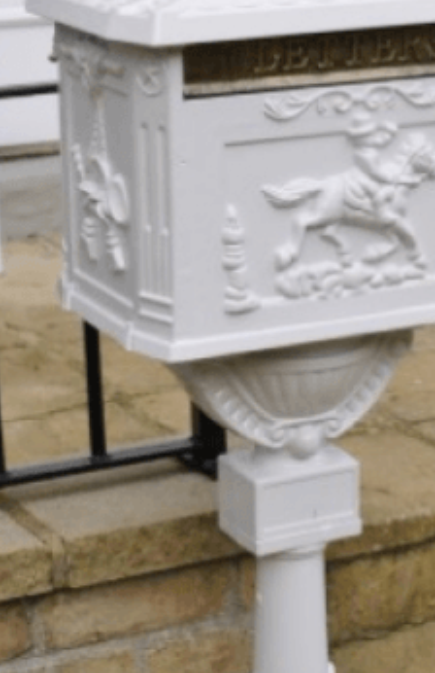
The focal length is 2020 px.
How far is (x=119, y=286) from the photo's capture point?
89.6 inches

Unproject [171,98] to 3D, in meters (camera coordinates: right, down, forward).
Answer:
(-0.05, -0.24, 2.10)

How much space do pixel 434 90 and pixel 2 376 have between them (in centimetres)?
166

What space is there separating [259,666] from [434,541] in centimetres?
62

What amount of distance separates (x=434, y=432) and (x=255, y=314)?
125 cm

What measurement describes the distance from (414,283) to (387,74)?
0.24 metres

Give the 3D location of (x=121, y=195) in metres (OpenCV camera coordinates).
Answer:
(-0.11, -0.15, 2.23)

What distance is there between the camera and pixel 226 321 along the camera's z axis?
7.13 ft

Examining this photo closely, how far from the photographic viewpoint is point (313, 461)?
239 centimetres

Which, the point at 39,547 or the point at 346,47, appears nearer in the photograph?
the point at 346,47

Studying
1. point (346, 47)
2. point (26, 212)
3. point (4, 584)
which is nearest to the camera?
point (346, 47)

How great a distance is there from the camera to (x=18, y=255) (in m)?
4.59

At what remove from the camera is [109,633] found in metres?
2.74

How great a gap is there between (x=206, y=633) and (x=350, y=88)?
0.94 metres

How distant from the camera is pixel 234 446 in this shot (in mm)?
3201

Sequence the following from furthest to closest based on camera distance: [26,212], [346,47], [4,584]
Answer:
[26,212], [4,584], [346,47]

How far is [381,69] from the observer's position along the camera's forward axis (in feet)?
7.19

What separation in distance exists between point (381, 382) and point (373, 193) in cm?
30

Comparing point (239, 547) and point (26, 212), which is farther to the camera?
point (26, 212)

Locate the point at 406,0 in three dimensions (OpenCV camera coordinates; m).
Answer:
(0.20, -0.35, 2.15)

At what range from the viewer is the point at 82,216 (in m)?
2.36

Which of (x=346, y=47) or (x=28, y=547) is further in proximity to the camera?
(x=28, y=547)

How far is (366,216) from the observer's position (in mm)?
2197
